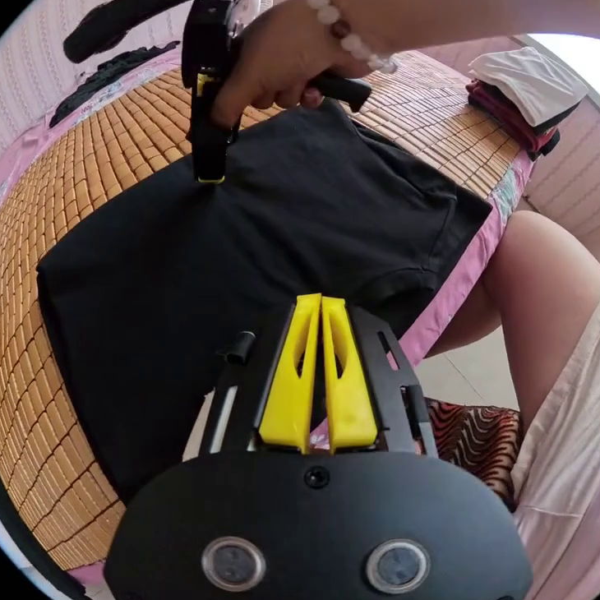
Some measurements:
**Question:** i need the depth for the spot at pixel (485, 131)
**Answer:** 37.7cm

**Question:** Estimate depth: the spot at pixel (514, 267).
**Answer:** 26.0cm

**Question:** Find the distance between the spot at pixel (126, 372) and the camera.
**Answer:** 18.0cm

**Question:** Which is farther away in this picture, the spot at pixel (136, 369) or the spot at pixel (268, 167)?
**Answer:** the spot at pixel (268, 167)

